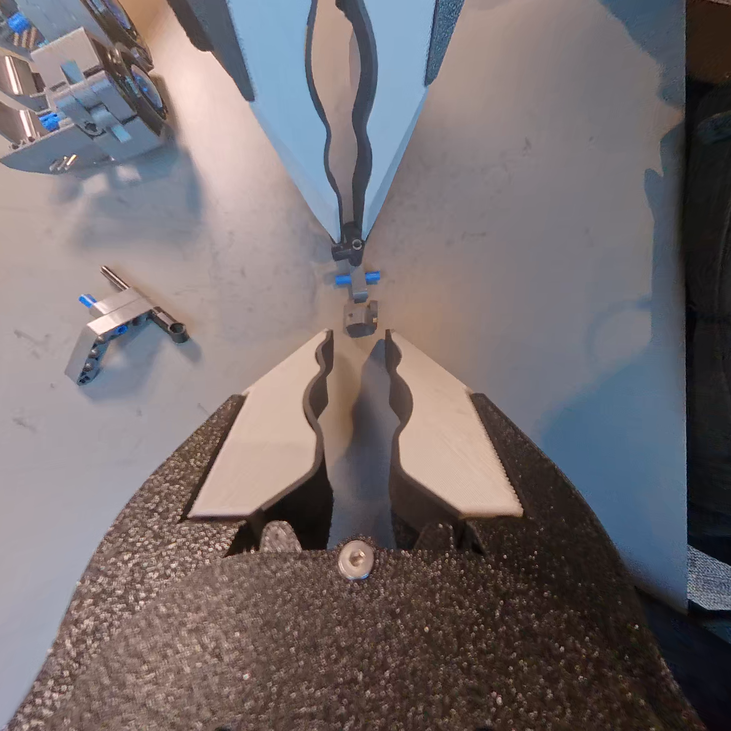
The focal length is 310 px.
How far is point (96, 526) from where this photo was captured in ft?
0.456

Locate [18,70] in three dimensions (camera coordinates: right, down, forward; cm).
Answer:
(-17.1, -14.5, 15.1)

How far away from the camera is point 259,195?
0.170 m

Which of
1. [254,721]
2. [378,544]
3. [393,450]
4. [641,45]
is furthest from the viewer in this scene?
[641,45]

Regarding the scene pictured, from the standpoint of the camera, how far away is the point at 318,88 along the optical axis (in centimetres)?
18.3

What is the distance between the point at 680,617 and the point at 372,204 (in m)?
0.241

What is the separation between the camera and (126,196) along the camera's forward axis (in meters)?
0.164

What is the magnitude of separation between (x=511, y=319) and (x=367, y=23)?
137mm

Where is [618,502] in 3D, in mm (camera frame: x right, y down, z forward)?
(132, 71, 160)

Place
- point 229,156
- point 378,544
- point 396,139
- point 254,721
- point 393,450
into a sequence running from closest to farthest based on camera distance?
point 254,721, point 393,450, point 396,139, point 378,544, point 229,156

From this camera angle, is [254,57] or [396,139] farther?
[396,139]

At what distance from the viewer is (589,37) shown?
0.205 meters

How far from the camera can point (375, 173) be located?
12.7 cm

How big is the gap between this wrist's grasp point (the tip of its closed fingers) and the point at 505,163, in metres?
0.141

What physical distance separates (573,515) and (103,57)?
23.1 cm

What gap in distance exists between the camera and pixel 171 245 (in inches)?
6.37

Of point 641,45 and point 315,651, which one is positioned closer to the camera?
point 315,651

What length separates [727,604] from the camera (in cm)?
77.4

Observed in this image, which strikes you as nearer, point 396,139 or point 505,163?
point 396,139

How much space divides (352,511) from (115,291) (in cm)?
16.2

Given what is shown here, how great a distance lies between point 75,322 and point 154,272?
4.4 centimetres

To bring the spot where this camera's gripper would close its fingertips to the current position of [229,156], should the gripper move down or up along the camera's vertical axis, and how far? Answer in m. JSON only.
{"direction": "up", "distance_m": 0.103}

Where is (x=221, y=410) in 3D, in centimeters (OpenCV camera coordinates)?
(-4.2, 1.3, 8.9)

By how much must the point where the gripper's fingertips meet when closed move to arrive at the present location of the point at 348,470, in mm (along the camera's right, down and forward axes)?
(-8, 66, -1)

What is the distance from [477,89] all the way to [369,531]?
266mm

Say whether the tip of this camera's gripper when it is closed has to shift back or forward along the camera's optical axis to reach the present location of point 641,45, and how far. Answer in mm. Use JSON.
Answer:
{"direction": "forward", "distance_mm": 55}

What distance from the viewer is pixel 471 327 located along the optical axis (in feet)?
0.554
